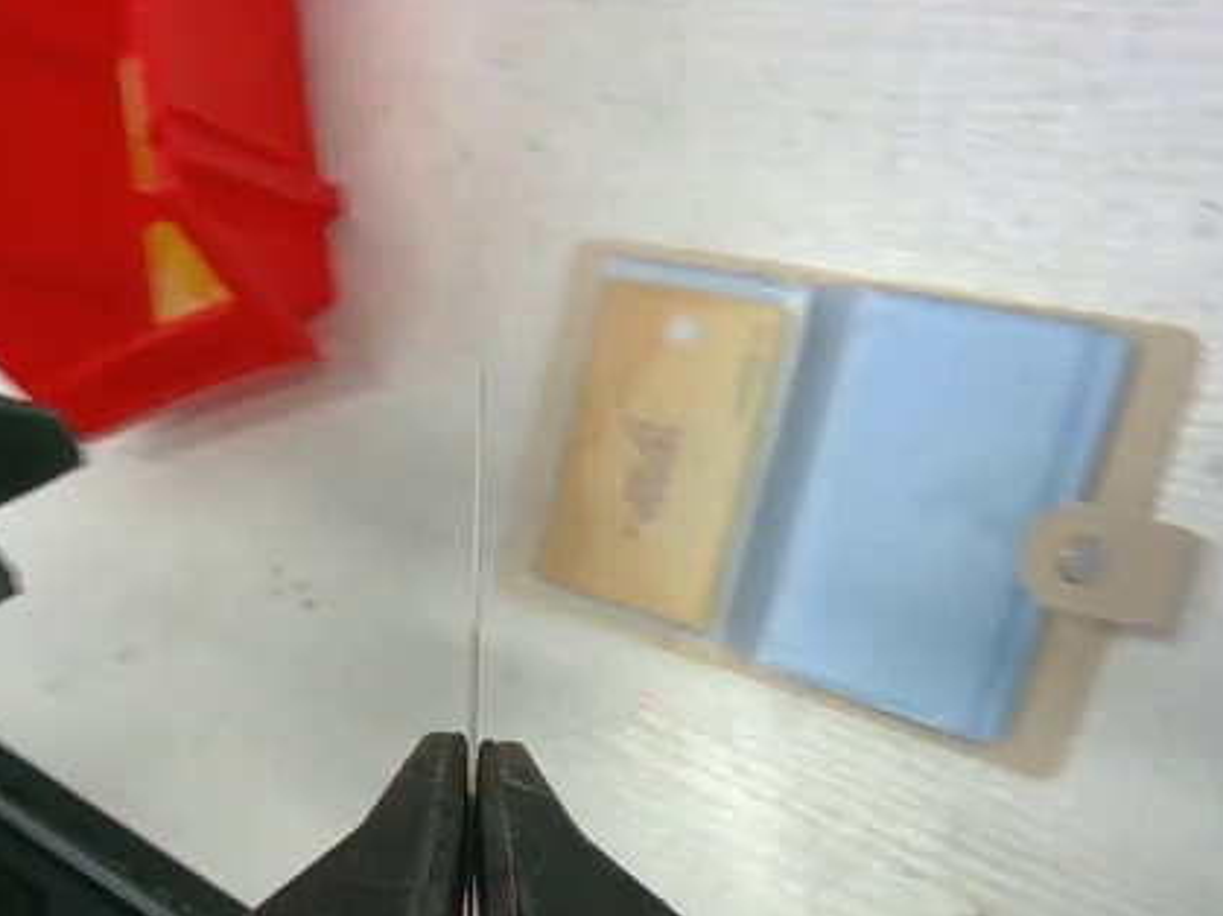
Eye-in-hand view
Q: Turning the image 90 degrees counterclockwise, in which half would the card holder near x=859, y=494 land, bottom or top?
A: top
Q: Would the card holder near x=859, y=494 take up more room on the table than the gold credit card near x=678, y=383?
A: yes
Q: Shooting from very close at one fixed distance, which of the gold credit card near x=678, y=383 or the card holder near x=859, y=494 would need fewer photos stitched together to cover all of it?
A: the gold credit card
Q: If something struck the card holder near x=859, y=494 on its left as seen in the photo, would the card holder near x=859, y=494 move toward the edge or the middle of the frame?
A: the edge
